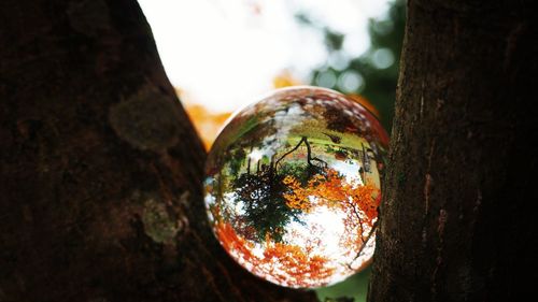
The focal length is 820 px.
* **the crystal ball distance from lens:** 32.2cm.
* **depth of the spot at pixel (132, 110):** 33.9cm.
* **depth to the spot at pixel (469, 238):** 28.1cm.
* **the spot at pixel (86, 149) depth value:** 32.7cm.
